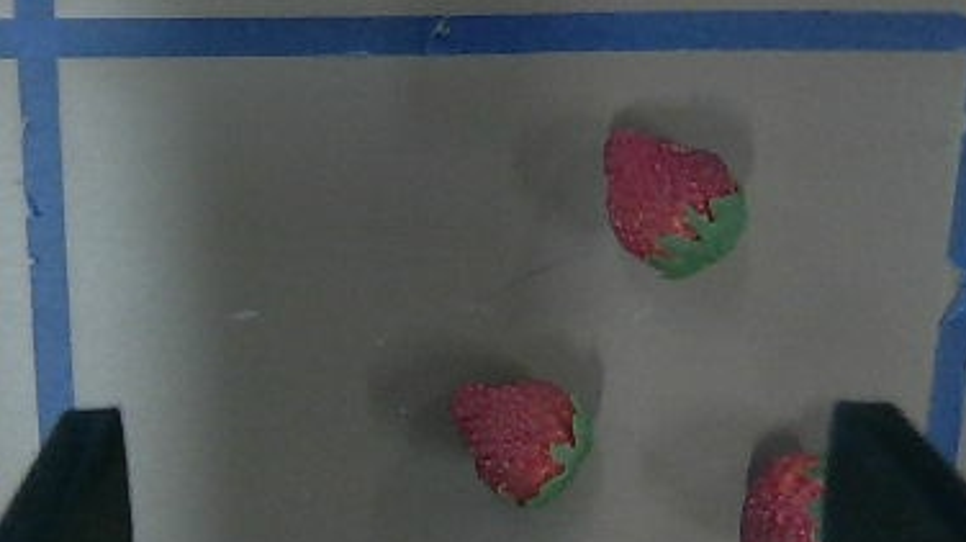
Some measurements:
Q: Is the strawberry at 671,196 less than 9cm away from the gripper tips or not?
A: no
